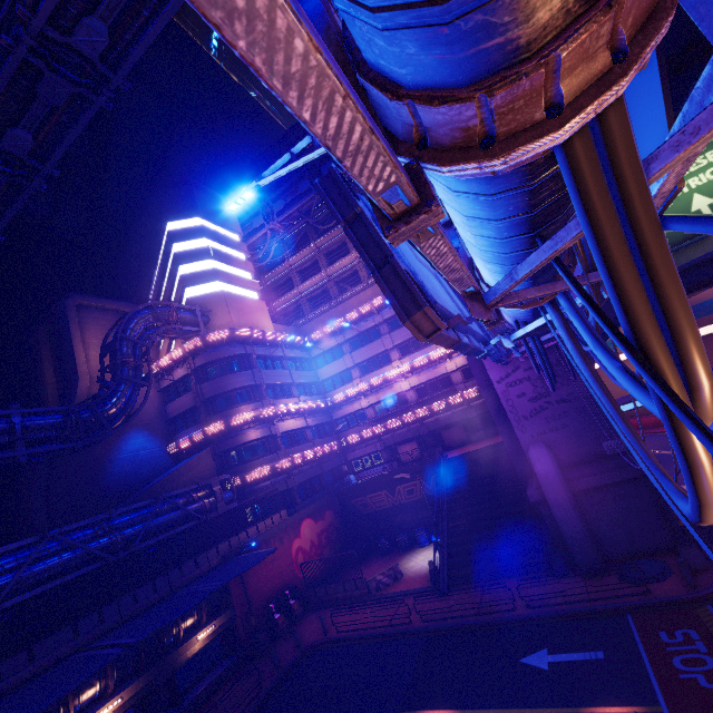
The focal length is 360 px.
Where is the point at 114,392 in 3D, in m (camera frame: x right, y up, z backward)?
(-15.80, -2.36, -23.25)

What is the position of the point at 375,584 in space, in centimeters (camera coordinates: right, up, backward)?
(130, -1519, -2377)

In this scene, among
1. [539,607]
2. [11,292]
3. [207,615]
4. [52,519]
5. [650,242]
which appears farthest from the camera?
[11,292]

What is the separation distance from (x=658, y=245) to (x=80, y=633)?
23031 millimetres

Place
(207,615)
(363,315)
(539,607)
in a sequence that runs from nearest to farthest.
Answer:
1. (539,607)
2. (207,615)
3. (363,315)

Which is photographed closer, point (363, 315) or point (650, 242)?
point (650, 242)

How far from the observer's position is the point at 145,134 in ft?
184

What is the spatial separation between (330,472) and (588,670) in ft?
88.4

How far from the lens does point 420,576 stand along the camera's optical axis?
23516 millimetres

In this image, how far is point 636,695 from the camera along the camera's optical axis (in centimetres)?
1063

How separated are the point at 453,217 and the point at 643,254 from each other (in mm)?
1761

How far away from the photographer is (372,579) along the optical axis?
78.1 feet

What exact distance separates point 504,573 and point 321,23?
24.0 m

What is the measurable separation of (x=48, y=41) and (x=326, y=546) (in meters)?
33.2

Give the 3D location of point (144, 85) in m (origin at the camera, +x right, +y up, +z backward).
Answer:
(-32.24, 41.21, -54.16)

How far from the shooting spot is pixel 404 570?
2534cm

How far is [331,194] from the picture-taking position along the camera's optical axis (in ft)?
17.0

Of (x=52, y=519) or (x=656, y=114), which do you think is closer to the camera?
(x=656, y=114)

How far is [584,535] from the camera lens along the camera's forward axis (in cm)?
1689

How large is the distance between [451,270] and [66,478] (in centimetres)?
3161

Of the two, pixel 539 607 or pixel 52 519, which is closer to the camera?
pixel 539 607

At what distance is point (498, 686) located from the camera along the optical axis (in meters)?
12.8

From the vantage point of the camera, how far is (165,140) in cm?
5878
